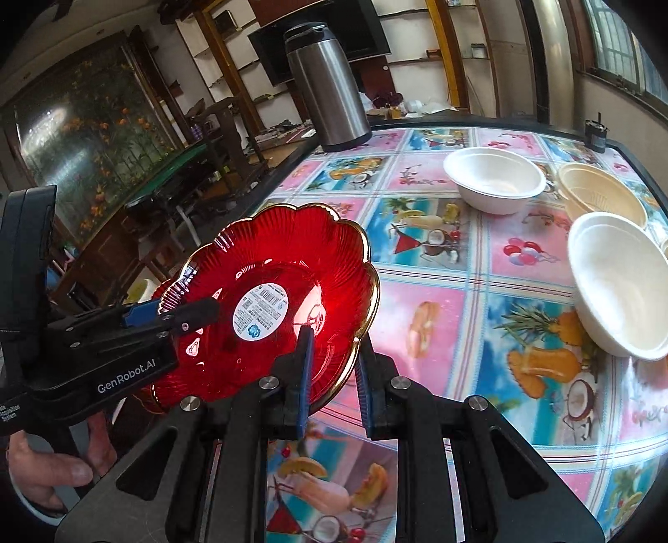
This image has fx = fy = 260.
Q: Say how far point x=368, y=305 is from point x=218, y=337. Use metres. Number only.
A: 0.110
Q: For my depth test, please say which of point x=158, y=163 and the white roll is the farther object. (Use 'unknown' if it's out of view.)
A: unknown
